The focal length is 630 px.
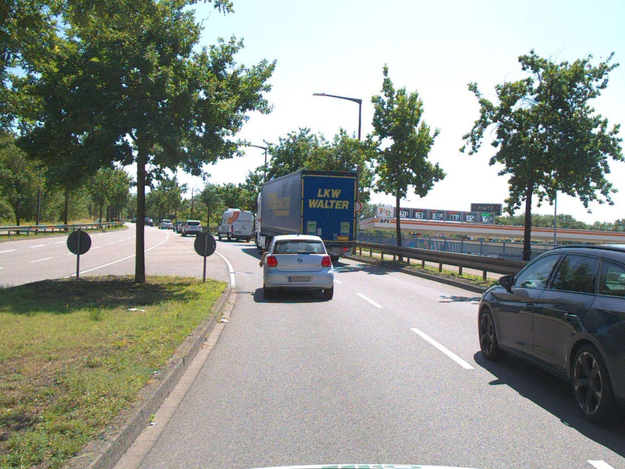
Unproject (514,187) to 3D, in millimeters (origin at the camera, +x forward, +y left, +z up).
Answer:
(18408, -5962, 1341)

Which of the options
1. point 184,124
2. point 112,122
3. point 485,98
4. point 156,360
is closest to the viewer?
point 156,360

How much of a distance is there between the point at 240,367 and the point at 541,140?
39.8 feet

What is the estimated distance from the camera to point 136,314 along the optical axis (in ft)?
36.1

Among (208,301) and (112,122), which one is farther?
(112,122)

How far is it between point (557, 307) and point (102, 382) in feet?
14.2

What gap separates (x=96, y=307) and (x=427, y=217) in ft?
168

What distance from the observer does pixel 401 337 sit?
9.44 metres

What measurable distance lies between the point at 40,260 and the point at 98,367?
77.5ft

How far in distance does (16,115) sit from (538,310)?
577 centimetres

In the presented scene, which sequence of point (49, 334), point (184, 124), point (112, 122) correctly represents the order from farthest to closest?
point (184, 124) > point (112, 122) > point (49, 334)

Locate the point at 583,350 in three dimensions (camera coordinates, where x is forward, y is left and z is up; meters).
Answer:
(5.46, -2.38, -0.97)

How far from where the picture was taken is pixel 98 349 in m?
7.66

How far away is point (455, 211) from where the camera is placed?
61250mm

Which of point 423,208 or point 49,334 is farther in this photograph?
point 423,208

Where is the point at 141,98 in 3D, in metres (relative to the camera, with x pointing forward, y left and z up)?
(14.90, 3.98, 3.03)

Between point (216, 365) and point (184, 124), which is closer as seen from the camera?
point (216, 365)

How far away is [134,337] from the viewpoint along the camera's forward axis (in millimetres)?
8349

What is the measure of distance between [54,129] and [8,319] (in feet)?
20.1

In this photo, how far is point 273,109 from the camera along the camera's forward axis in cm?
1687

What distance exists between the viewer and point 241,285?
18.3m

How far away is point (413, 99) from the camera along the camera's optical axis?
1056 inches

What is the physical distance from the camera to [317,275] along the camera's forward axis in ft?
46.8
